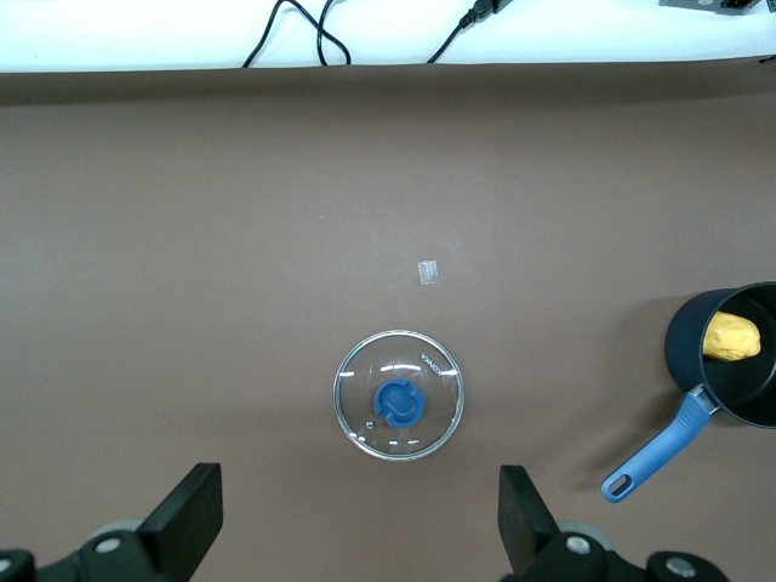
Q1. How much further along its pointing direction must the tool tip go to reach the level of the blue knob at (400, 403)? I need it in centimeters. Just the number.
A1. 40.8

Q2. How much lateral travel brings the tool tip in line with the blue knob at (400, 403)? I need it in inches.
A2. 0.8 to the right

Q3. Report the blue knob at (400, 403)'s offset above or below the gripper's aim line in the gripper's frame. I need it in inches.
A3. 4.2 down

